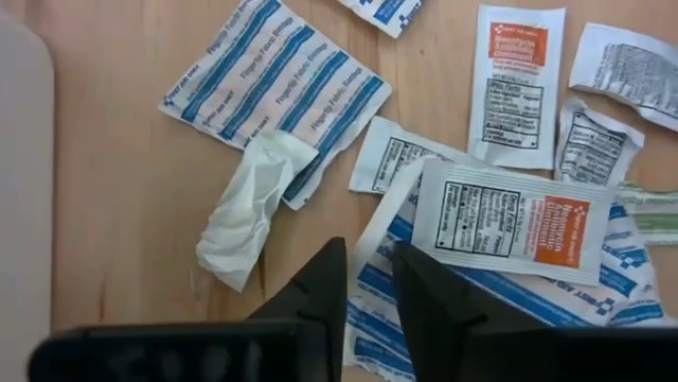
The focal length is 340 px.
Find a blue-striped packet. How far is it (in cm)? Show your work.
Location: (273, 80)
Edges: (209, 47), (344, 149)
Apparent span = √((344 - 209)² + (149 - 47)²) = 169 px
Actual span ≈ 6.4 cm
Distance = focal length × actual span / apparent span = 340 × 6.4 / 169 = 12.9 cm
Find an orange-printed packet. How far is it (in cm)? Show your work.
Location: (504, 221)
Edges: (417, 208), (603, 237)
Apparent span = √((603 - 417)² + (237 - 208)²) = 188 px
Actual span ≈ 6.9 cm
Distance = focal length × actual span / apparent span = 340 × 6.9 / 188 = 12.5 cm
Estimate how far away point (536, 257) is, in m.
0.120
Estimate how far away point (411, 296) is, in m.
0.085
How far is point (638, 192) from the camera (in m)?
0.126
